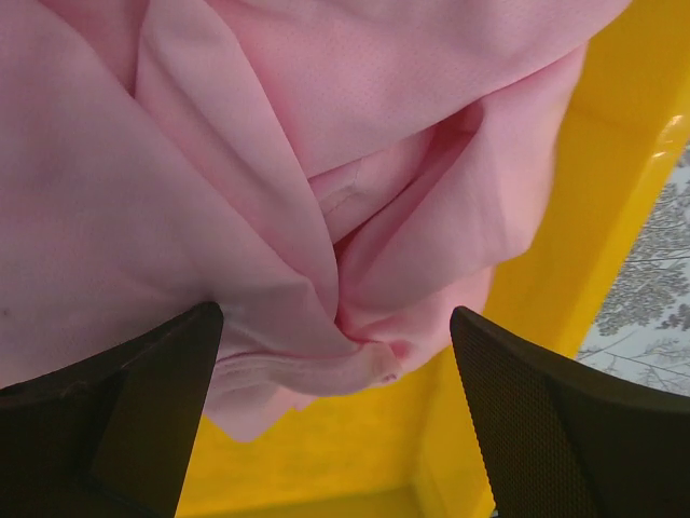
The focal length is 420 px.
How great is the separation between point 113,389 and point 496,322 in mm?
143

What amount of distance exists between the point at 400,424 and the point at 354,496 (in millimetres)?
88

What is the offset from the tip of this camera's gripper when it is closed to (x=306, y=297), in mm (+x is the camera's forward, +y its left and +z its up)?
(-14, 8, 7)

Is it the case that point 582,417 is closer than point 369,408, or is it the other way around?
point 582,417

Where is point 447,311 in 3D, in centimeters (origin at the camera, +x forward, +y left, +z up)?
(15.1, -4.0, -1.7)

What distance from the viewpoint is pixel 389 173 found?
12.9cm

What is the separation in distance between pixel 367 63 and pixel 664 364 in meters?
0.305

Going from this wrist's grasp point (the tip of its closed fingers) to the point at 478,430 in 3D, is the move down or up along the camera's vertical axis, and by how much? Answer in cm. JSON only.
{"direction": "down", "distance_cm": 2.9}

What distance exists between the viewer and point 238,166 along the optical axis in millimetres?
118

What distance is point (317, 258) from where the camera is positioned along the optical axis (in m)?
0.135

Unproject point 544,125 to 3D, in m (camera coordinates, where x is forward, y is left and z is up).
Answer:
(0.115, -0.057, 0.038)

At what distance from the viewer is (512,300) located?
0.162 m

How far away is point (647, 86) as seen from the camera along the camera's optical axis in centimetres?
10.4

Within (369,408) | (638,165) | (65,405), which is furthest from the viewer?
(369,408)

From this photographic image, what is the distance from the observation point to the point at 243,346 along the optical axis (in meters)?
0.148

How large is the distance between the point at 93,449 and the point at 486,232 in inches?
4.26

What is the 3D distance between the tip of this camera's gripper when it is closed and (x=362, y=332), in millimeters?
13

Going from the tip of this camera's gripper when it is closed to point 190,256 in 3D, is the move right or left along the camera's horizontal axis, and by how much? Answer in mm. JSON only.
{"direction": "left", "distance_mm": 42}

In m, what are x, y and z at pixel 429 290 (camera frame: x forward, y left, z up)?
(0.134, -0.029, -0.009)

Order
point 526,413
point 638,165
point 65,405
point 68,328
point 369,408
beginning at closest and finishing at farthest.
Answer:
point 65,405 → point 526,413 → point 638,165 → point 68,328 → point 369,408

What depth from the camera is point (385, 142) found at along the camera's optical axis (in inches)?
4.58

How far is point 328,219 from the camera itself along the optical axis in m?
0.138

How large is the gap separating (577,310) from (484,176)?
0.057 meters

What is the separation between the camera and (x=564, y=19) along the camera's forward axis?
97 millimetres

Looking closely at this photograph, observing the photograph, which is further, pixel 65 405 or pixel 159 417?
pixel 159 417

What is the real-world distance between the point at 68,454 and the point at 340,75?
0.326 ft
